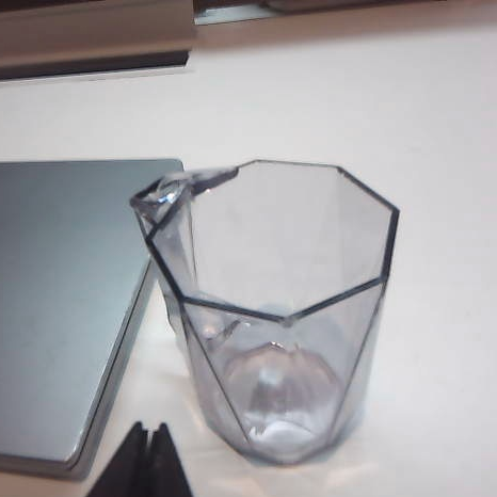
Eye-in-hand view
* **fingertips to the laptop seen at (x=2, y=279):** 212 mm
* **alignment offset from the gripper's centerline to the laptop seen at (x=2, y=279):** left: 106 mm, then down: 77 mm
